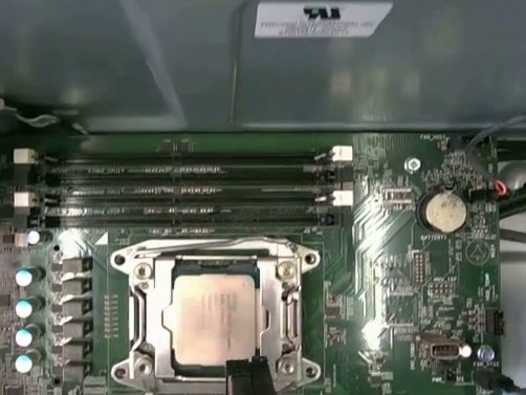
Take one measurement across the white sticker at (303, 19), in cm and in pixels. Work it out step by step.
Real size ≈ 3.0 cm
Endpoints: (257, 19), (382, 19)
Size in pixels = 382 - 257 = 125 px
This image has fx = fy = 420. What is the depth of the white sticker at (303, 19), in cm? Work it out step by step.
Distance from the camera = focal length * real size / size in pixels = 420 * 3.0 / 125 = 10.1 cm
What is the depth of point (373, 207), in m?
0.207
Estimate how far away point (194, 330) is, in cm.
19.7
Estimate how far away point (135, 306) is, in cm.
20.1
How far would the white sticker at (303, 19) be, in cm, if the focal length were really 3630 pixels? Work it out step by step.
Distance from the camera = focal length * real size / size in pixels = 3630 * 3.0 / 125 = 87.1 cm
